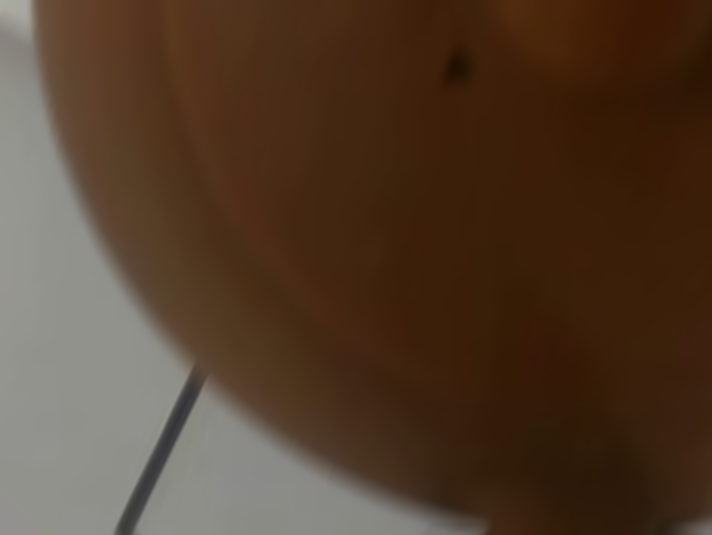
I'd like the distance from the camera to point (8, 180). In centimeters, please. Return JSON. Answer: {"estimate_cm": 37.4}
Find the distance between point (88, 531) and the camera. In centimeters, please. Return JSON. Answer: {"estimate_cm": 38.7}
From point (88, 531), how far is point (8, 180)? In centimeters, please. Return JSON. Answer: {"estimate_cm": 9.1}
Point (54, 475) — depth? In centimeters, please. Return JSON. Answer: {"estimate_cm": 38.4}
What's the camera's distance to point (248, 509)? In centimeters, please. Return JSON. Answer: {"estimate_cm": 39.5}
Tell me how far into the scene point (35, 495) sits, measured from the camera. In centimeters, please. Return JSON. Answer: {"estimate_cm": 38.4}
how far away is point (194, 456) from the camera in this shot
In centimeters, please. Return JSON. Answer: {"estimate_cm": 39.1}
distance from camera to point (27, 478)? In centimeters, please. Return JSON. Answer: {"estimate_cm": 38.4}
